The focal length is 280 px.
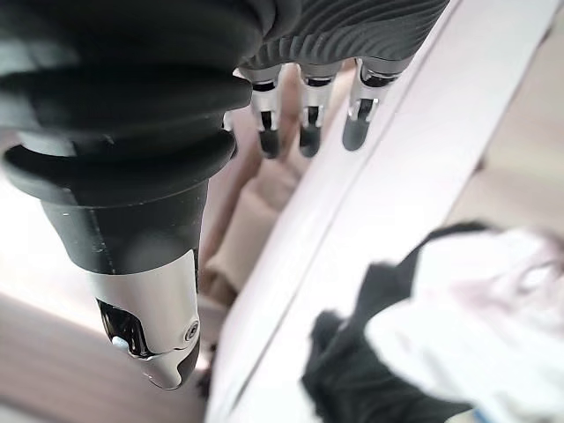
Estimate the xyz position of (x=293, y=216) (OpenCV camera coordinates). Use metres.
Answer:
(0.084, -0.027, 1.016)

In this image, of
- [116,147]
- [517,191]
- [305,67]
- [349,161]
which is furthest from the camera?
[349,161]

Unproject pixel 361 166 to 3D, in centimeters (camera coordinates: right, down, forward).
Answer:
(24.6, -15.2, 75.5)

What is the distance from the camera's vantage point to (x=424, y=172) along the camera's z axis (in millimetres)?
532

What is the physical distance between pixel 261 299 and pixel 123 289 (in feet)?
2.832

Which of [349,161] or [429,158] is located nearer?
[429,158]

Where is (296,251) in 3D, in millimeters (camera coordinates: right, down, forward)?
(82, 85, 858)

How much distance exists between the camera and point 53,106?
0.146 ft

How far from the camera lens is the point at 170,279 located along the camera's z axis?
0.242ft

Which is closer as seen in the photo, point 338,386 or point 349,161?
point 338,386

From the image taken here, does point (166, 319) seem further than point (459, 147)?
No

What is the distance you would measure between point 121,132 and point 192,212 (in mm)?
25

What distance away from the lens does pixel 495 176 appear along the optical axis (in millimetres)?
399

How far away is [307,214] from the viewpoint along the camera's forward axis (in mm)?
905

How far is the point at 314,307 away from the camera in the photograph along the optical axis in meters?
0.645

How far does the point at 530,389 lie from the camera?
10.13 inches

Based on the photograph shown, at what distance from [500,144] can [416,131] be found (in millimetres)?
225

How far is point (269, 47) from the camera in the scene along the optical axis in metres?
0.086

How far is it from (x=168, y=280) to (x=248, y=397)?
0.790m

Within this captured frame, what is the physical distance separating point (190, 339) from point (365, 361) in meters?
0.402

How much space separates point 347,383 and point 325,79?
43.8cm

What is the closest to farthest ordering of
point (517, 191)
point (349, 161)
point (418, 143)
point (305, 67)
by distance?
point (305, 67)
point (517, 191)
point (418, 143)
point (349, 161)

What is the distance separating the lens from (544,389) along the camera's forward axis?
0.249m
